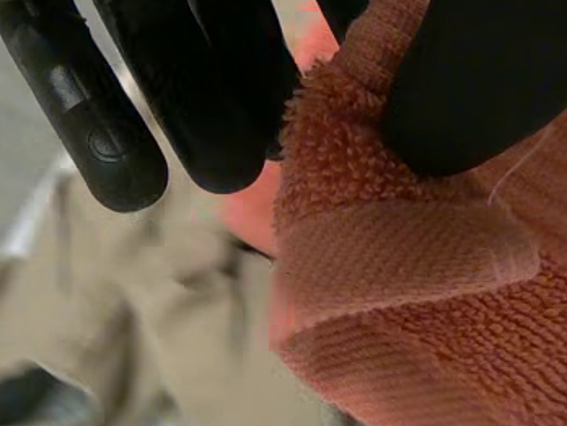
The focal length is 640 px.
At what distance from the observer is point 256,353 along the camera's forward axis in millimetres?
252

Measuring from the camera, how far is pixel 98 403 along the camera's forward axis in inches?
9.95

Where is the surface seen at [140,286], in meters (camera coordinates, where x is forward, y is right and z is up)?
(0.274, -0.061, -0.031)

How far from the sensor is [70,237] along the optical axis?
1.229 ft

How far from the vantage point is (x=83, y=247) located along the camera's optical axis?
14.14 inches

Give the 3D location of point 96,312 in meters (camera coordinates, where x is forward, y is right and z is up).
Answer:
(0.273, -0.079, -0.042)

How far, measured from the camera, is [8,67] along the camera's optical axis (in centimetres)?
61.8

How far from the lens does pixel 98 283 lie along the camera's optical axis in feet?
0.959

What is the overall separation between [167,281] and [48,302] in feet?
0.363

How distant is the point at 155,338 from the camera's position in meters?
0.257

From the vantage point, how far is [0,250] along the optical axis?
2.205ft

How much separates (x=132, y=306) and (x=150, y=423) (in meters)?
0.061
